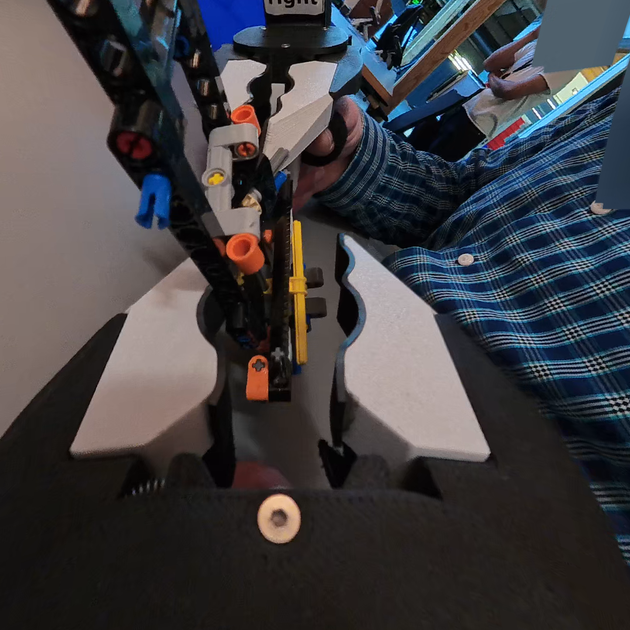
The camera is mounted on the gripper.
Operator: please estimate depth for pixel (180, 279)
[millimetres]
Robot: Roughly 102 mm.
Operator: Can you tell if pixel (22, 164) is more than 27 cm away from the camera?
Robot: no
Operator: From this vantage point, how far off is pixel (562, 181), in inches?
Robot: I'd say 10.1 in.
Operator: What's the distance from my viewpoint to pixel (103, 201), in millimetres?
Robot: Maybe 174 mm.
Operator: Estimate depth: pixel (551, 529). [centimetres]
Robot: Approximately 5.9 cm.
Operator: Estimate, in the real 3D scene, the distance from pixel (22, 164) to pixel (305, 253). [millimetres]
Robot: Approximately 203 mm.
